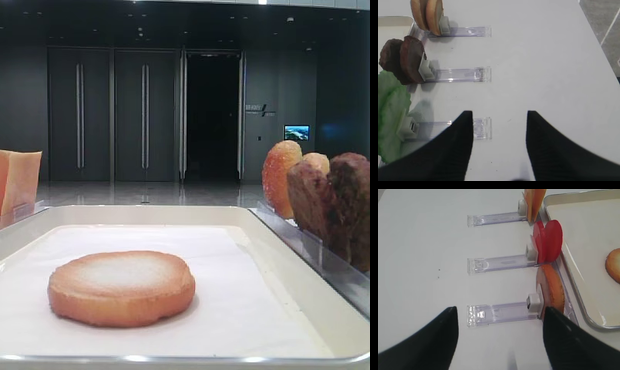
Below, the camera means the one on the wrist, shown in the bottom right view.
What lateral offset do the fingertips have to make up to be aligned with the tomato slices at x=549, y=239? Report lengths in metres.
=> Approximately 0.090 metres right.
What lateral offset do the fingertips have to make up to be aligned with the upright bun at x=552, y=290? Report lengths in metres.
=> Approximately 0.071 metres right.
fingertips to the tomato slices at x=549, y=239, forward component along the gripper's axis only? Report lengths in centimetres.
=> Something like 22.6 centimetres.
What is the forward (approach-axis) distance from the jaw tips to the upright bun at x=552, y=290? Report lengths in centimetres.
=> Approx. 11.6 centimetres.
